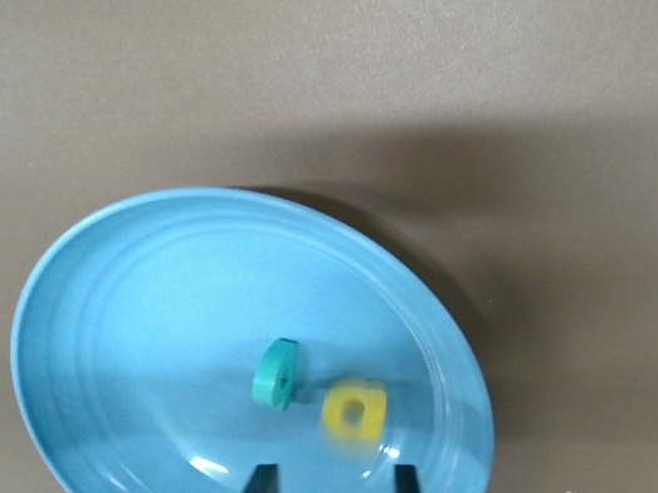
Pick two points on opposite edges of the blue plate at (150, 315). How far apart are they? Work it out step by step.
Physical size ~ 19.1 cm
Opposite edges: (24, 287), (484, 491)
Size in the image = sqrt((484 - 24)**2 + (491 - 287)**2) = 503 px
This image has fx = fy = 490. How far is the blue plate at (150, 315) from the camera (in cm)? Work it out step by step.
Distance = focal length * physical size / size in the image = 490 * 19.1 / 503 = 18.6 cm
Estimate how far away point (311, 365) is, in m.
0.199
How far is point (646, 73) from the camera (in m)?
0.148
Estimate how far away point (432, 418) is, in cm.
19.6
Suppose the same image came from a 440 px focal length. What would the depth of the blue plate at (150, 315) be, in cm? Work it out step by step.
Distance = focal length * physical size / size in the image = 440 * 19.1 / 503 = 16.7 cm
